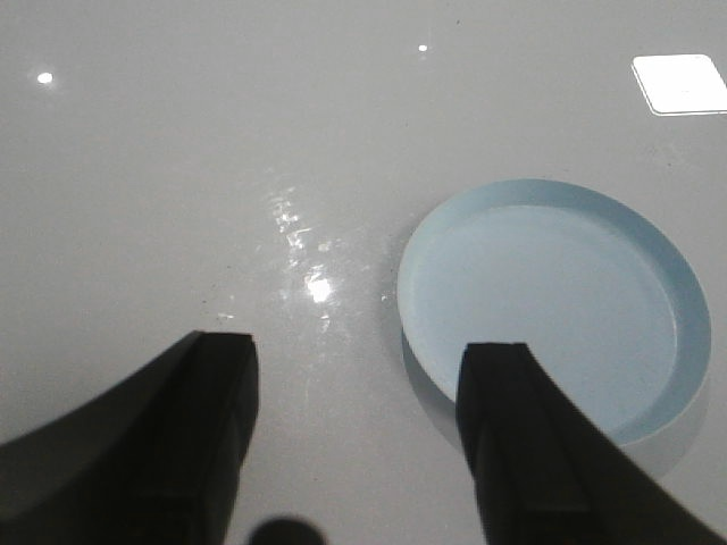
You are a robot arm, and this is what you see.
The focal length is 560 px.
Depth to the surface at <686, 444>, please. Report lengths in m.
0.307
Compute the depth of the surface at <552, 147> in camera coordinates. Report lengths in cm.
43.4
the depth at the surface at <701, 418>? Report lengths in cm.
31.5
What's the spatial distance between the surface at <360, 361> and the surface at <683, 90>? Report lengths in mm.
354
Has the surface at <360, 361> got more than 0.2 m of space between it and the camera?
Yes
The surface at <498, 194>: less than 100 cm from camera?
Yes
